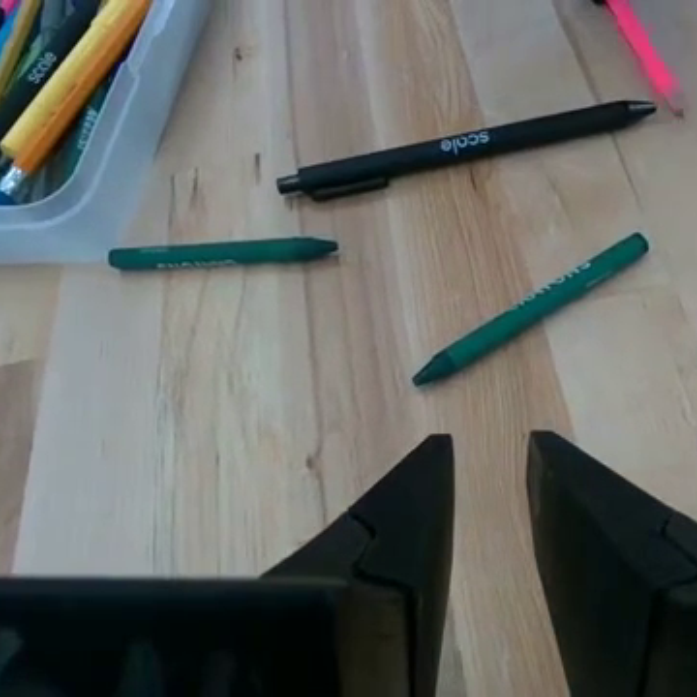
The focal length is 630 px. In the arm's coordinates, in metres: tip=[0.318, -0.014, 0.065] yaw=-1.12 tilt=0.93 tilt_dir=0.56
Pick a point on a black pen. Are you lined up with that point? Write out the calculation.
Black pen: pixel (469, 140)
Where the gripper would land if lowered straight down: (514, 565)
Gap right in the image ≈ -0.006 m
Gap up in the image ≈ 0.151 m
Image right, in the arm's axes = (cos(yaw), sin(yaw)) = (cos(-1.12), sin(-1.12)) = (0.436, -0.900)
Image up, in the arm's axes = (-sin(yaw), cos(yaw)) = (0.900, 0.436)
Move = gap right · image right + gap up · image up = -0.006 · (0.436, -0.900) + 0.151 · (0.900, 0.436) = (0.133, 0.071) m
Goal = tip + move = (0.318, -0.014) + (0.133, 0.071) = (0.451, 0.057) m
Length of the move = √(0.133² + 0.071²) = 0.151 m
Lined up (within 0.02 m)? 0.151 ≥ 0.02, so no
